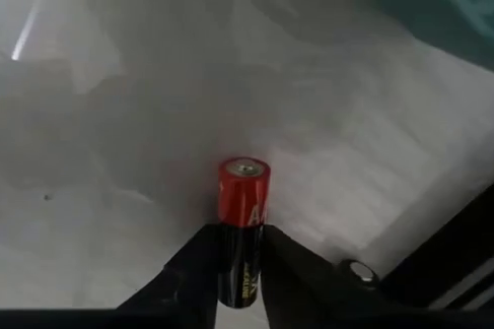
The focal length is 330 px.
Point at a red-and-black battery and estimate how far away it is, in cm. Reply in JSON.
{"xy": [245, 172], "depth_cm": 9.0}
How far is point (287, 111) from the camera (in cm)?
9.1
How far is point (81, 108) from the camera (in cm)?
8.5
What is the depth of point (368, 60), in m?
0.09
